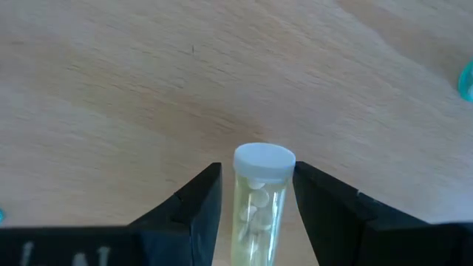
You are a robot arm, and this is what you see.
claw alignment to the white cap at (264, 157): 0.1 inches to the right, then 0.3 inches up
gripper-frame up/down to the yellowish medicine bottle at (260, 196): 0.3 inches down
